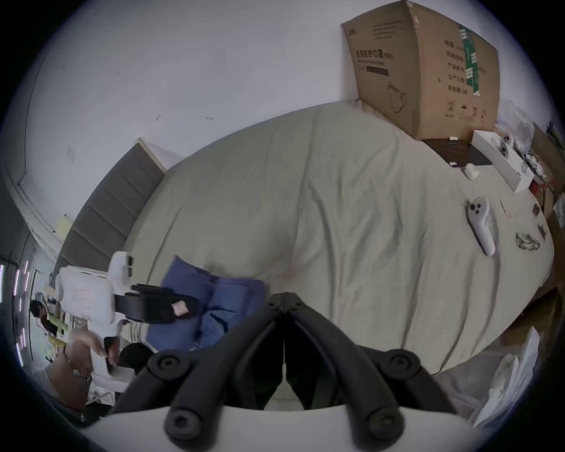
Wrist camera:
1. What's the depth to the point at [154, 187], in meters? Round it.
The camera is 0.97 meters from the point at [154, 187].
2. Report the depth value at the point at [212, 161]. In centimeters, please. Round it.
Looks like 75 centimeters.
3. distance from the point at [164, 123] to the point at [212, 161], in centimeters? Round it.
Somewhere around 61 centimeters.
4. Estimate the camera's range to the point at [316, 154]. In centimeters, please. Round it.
Around 48 centimeters.
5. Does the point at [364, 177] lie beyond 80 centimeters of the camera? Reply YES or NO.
NO.
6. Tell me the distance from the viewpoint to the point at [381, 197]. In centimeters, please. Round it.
It's 32 centimeters away.
